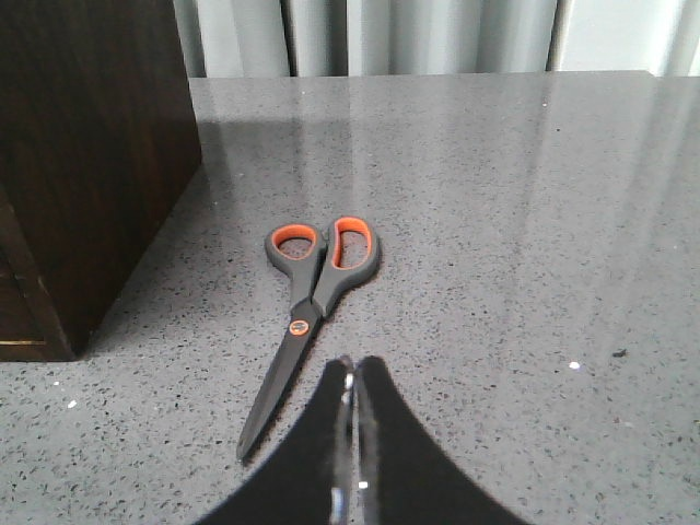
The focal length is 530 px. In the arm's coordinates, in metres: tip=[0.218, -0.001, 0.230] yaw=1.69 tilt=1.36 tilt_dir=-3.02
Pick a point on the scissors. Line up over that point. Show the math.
Scissors: at (312, 290)
Spot straight below the gripper: below the picture
Error right in the picture ≈ -0.028 m
Error up in the picture ≈ 0.180 m
Picture right, in the arm's axes = (cos(yaw), sin(yaw)) = (cos(1.69), sin(1.69)) = (-0.119, 0.993)
Picture up, in the arm's axes = (-sin(yaw), cos(yaw)) = (-0.993, -0.119)
Move = error right × picture right + error up × picture up = -0.028 × (-0.119, 0.993) + 0.180 × (-0.993, -0.119) = (-0.175, -0.049) m
Goal = tip + move = (0.218, -0.001) + (-0.175, -0.049) = (0.043, -0.050) m
Length of the move = √((-0.175)² + (-0.049)²) = 0.182 m
Lined up to begin with (within 0.02 m)? 0.182 ≥ 0.02, so no
